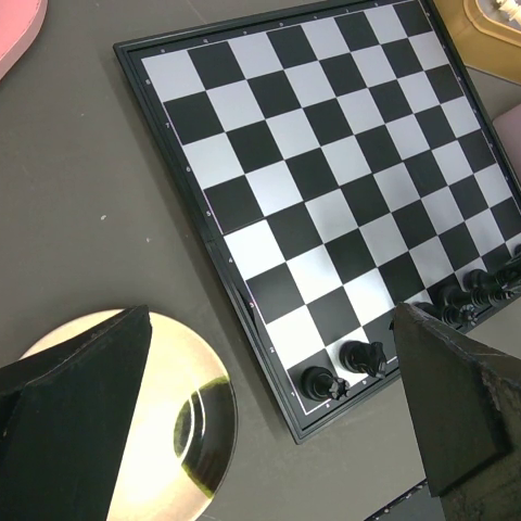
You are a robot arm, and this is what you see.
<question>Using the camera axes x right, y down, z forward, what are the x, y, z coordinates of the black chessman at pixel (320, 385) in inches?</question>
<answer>(1.5, 3.4, 11.7)</answer>
